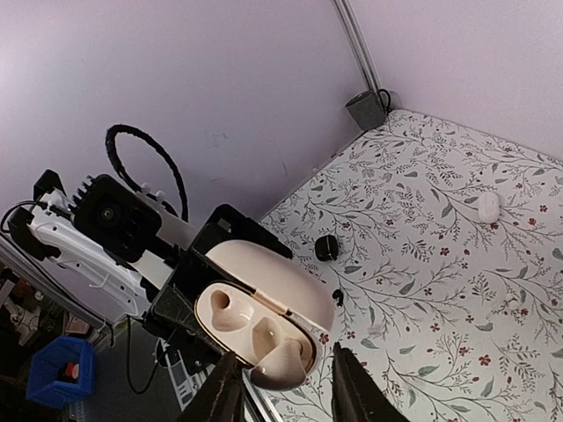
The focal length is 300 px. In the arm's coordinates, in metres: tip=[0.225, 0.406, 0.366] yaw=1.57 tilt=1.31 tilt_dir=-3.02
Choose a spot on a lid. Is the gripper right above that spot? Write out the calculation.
Lid: at (280, 281)
Going straight down, the gripper lands at: (286, 362)
Gap right in the picture ≈ 0.008 m
Gap up in the picture ≈ 0.020 m
Picture right, in the arm's axes = (cos(yaw), sin(yaw)) = (cos(1.57), sin(1.57)) = (0.001, 1.000)
Picture up, in the arm's axes = (-sin(yaw), cos(yaw)) = (-1.000, 0.001)
Move = gap right × picture right + gap up × picture up = 0.008 × (0.001, 1.000) + 0.020 × (-1.000, 0.001) = (-0.020, 0.008) m
New position = tip + move = (0.225, 0.406) + (-0.020, 0.008) = (0.205, 0.414) m
Distance to move = √((-0.020)² + 0.008²) = 0.022 m
Lined up (within 0.02 m)? 0.022 ≥ 0.02, so no
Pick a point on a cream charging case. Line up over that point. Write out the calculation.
Cream charging case: at (260, 316)
Going straight down, the gripper lands at: (286, 362)
Gap right in the picture ≈ -0.006 m
Gap up in the picture ≈ 0.017 m
Picture right, in the arm's axes = (cos(yaw), sin(yaw)) = (cos(1.57), sin(1.57)) = (0.001, 1.000)
Picture up, in the arm's axes = (-sin(yaw), cos(yaw)) = (-1.000, 0.001)
Move = gap right × picture right + gap up × picture up = -0.006 × (0.001, 1.000) + 0.017 × (-1.000, 0.001) = (-0.017, -0.006) m
New position = tip + move = (0.225, 0.406) + (-0.017, -0.006) = (0.208, 0.400) m
Distance to move = √((-0.017)² + (-0.006)²) = 0.018 m
Lined up already (within 0.02 m)? 0.018 < 0.02, so yes
